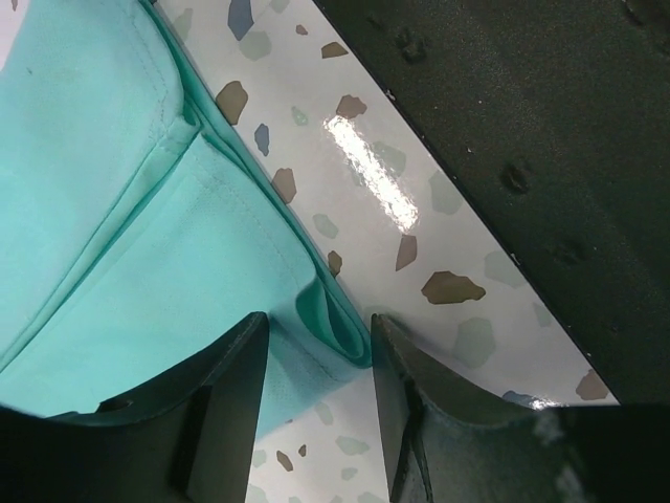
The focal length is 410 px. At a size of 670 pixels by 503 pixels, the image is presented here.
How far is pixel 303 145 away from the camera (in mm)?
152

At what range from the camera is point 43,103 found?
20.7 centimetres

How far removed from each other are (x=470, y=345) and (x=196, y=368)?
0.091m

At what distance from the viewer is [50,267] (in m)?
0.227

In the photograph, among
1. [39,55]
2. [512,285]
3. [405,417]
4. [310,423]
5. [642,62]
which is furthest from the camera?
[39,55]

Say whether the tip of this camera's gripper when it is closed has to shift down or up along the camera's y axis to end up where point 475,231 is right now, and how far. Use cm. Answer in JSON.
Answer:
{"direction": "up", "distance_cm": 3.2}

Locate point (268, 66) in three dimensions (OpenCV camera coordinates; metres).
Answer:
(-0.027, -0.071, 0.152)

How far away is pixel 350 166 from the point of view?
0.146m

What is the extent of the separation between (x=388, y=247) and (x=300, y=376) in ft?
0.217

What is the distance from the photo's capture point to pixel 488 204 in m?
0.129

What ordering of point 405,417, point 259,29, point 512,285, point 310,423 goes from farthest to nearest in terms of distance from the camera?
1. point 310,423
2. point 259,29
3. point 512,285
4. point 405,417

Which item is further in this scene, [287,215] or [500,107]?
[287,215]

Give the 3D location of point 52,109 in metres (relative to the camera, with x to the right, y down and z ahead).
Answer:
(-0.147, -0.074, 0.205)

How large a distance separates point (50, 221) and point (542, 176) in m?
0.240

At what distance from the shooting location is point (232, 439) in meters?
0.100

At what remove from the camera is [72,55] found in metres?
0.193

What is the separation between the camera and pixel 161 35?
16.8 cm

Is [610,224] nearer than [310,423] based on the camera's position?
Yes

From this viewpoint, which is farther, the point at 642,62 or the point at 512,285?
the point at 512,285

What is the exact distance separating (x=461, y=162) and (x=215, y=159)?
0.095m

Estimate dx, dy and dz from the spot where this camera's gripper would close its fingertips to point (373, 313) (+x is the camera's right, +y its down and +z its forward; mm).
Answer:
(20, -2, 4)

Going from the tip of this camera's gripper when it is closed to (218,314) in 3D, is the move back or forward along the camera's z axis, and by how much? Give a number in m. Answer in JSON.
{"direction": "forward", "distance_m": 0.032}

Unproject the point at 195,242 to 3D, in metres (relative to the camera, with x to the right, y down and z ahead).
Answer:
(-0.063, -0.005, 0.176)

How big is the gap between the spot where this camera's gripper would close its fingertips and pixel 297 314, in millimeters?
12

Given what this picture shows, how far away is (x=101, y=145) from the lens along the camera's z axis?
19.5 cm

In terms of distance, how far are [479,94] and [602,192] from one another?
45 millimetres

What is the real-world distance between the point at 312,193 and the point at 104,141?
0.377 feet
